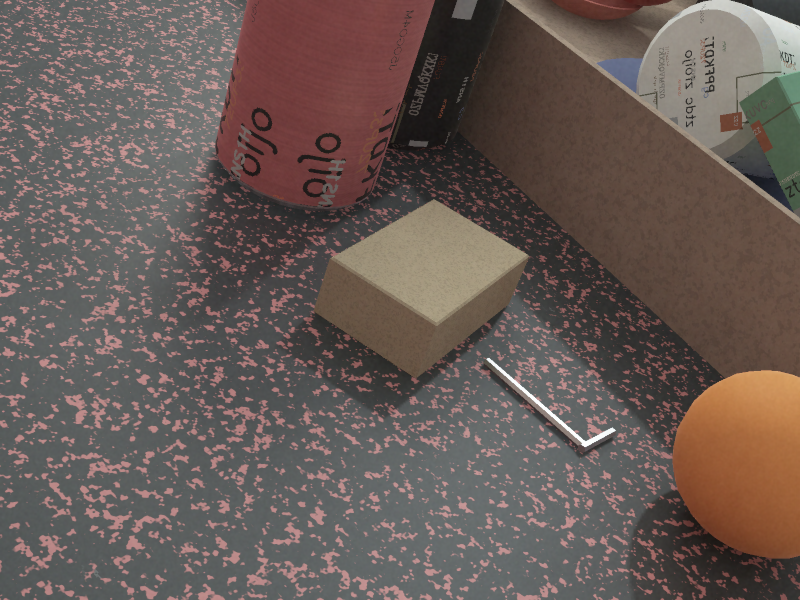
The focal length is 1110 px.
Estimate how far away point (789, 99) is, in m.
0.503
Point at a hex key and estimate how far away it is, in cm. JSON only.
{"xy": [546, 412], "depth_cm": 40.9}
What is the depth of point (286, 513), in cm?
33.5
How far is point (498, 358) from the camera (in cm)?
43.2
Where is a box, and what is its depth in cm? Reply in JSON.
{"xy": [420, 286], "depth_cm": 40.8}
